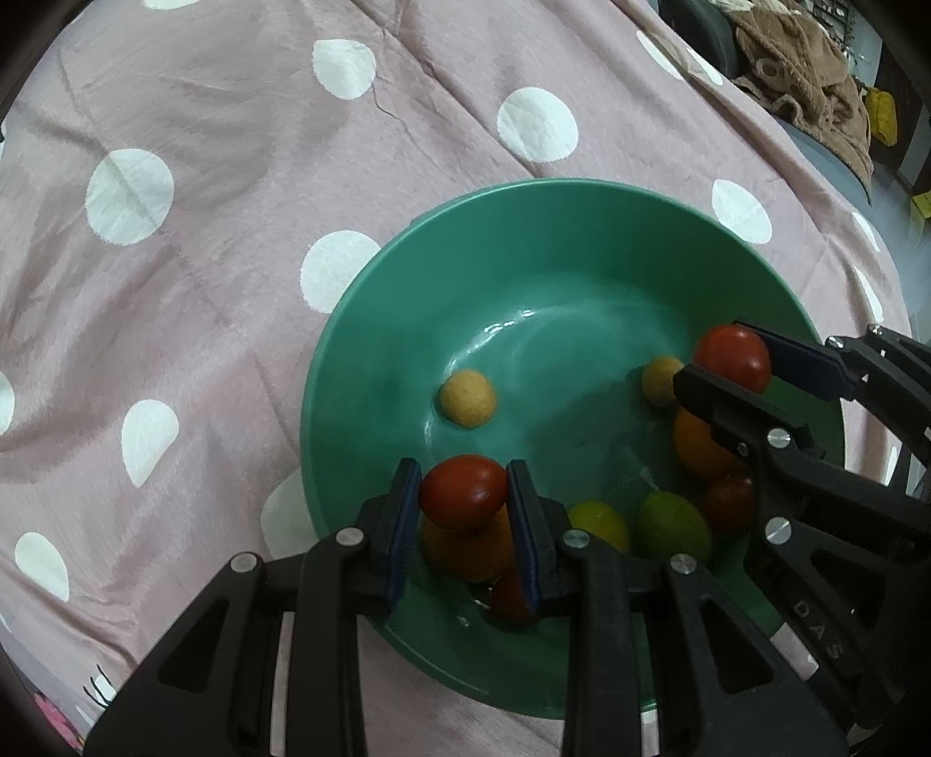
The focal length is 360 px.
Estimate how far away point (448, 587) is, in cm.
12.8
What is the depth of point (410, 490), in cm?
10.1
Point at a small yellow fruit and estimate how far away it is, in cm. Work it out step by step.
Position in the image: (466, 399)
Edge pixels: (446, 379), (488, 421)
Span in the image = √((488 - 446)² + (421 - 379)²) = 59 px
Real span ≈ 2.9 cm
Depth = focal length × real span / span in the image = 360 × 2.9 / 59 = 17.7 cm
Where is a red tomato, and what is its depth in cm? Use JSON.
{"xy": [464, 491], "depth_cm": 10.8}
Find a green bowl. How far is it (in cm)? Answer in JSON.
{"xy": [372, 326], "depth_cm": 13.9}
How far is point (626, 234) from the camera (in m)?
0.16
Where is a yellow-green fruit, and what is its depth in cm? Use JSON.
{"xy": [599, 522], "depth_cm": 12.7}
